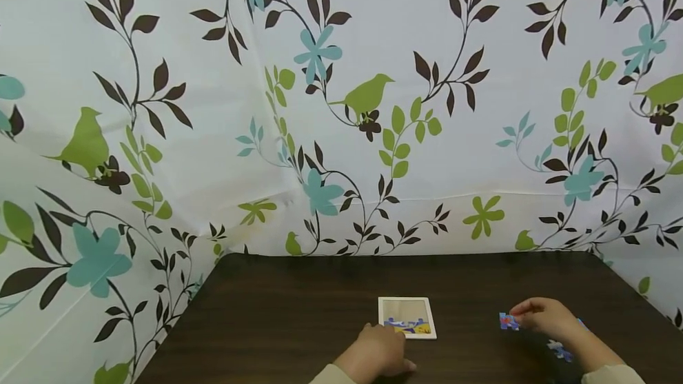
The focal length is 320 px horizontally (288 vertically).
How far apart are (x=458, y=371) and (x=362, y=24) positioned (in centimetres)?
65.6

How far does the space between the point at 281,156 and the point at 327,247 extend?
0.868 feet

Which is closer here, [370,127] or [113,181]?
[113,181]

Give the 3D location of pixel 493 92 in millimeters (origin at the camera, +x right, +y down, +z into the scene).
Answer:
(278, -202, 555)

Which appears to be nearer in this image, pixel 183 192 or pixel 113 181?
pixel 113 181

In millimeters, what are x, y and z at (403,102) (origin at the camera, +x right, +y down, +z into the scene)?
(112, -179, 557)

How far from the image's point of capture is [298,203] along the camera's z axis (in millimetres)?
751

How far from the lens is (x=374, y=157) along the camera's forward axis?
611 mm

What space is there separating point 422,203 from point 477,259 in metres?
0.317

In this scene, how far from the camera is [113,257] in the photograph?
0.484m

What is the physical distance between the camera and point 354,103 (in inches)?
21.87

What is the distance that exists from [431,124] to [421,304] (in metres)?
0.425

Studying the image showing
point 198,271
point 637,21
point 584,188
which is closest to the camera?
point 637,21

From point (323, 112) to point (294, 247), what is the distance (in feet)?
1.316

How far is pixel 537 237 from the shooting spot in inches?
29.90

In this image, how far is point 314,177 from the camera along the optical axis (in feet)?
2.055

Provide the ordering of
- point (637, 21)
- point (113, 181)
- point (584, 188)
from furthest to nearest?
1. point (584, 188)
2. point (637, 21)
3. point (113, 181)

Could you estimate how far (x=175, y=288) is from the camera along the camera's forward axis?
2.163 feet

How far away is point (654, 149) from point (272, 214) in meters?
0.833

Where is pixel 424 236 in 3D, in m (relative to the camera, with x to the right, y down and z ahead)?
(0.200, 0.117, 0.744)

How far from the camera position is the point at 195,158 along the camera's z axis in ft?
1.905

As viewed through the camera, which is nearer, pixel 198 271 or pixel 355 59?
pixel 355 59

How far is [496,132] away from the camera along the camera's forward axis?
593 mm
